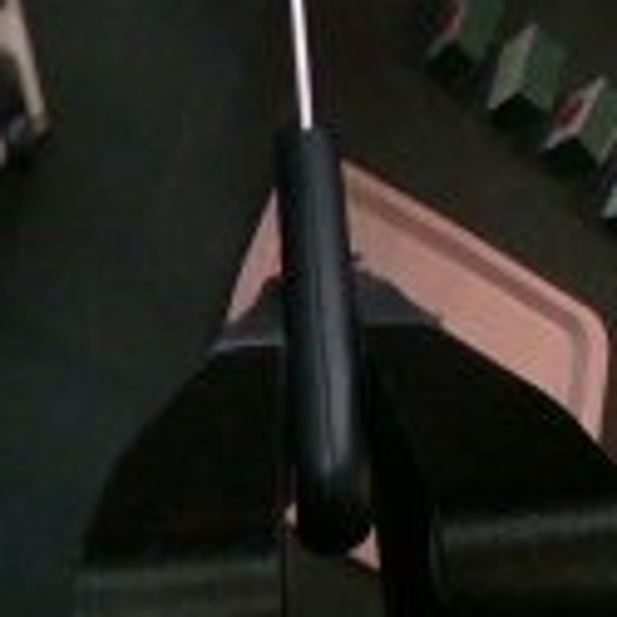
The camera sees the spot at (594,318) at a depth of 45 centimetres.
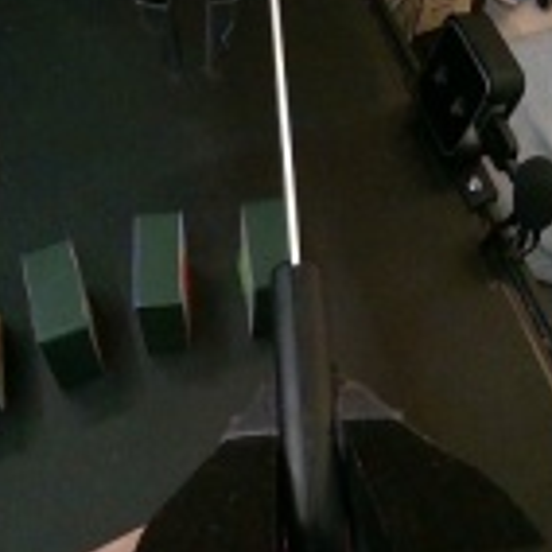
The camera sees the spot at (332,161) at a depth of 32 centimetres.
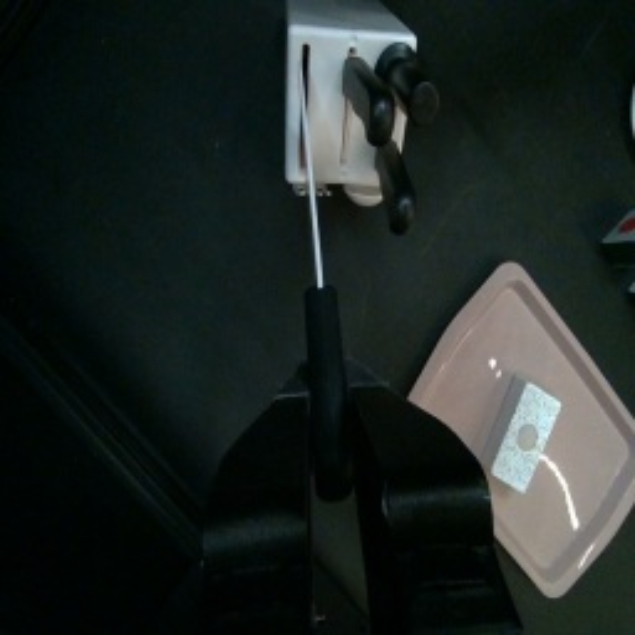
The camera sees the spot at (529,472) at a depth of 33 centimetres.
